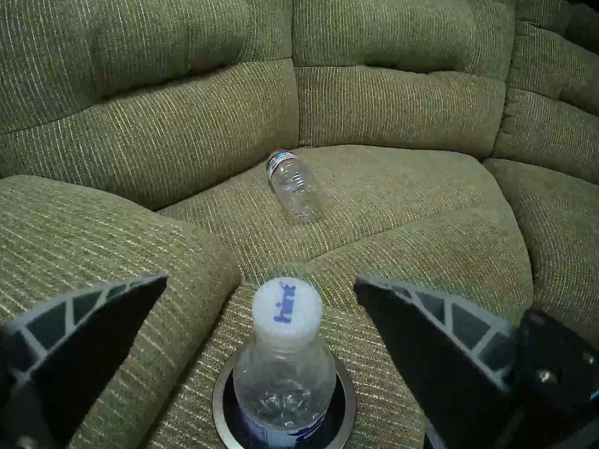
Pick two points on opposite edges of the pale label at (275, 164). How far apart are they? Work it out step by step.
Actual size ≈ 5.4 cm
Edges: (266, 172), (289, 152)
Size in pixels = sqrt((289 - 266)^2 + (172 - 152)^2) = 30 px
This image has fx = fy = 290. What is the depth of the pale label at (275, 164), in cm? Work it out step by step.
Depth = focal length * actual size / size in pixels = 290 * 5.4 / 30 = 52.2 cm
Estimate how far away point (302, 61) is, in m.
0.684
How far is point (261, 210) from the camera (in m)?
0.483
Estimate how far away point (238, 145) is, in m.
0.582
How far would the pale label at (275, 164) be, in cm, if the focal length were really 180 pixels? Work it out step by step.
Depth = focal length * actual size / size in pixels = 180 * 5.4 / 30 = 32.4 cm
